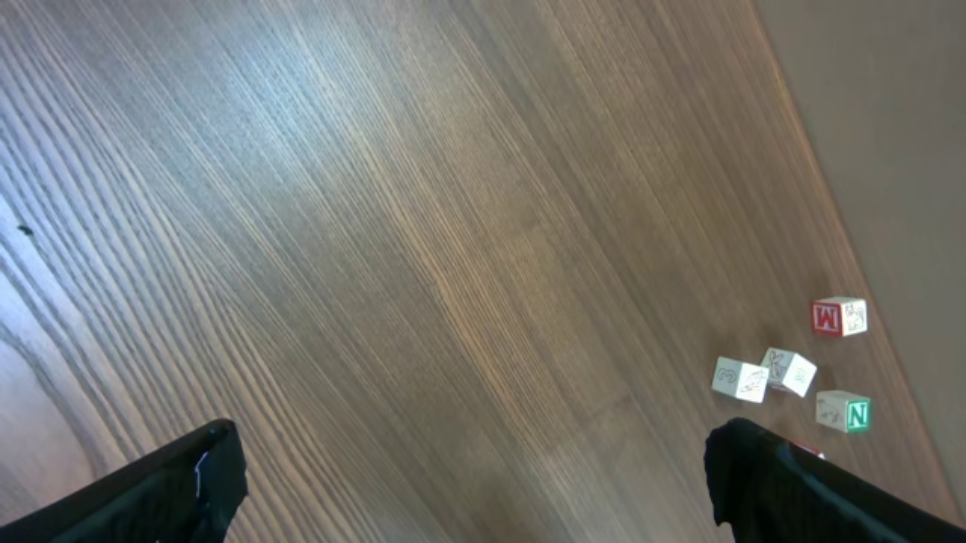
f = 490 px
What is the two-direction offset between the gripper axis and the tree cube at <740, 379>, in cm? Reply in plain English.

In the end effector's frame, pointing the fingers straight at the tree cube at <740, 379> calls for a shift of 21.4 cm right and 18.8 cm down.

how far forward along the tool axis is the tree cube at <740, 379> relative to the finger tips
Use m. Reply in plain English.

The fingertips would draw even with the tree cube at <740, 379> after a forward move of 0.258 m.

